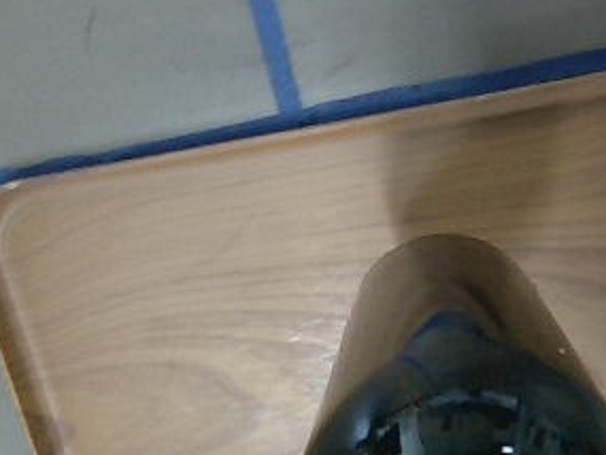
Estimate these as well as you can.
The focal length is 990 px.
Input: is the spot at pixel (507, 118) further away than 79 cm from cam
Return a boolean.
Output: false
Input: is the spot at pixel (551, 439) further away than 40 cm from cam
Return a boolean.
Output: false
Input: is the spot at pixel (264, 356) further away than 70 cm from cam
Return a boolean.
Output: false
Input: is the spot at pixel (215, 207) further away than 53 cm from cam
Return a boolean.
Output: false
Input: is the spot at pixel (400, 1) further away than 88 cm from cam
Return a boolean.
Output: false
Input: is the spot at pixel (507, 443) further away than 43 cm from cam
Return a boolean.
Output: false
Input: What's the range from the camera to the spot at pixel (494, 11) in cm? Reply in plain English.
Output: Looks like 36.6 cm.
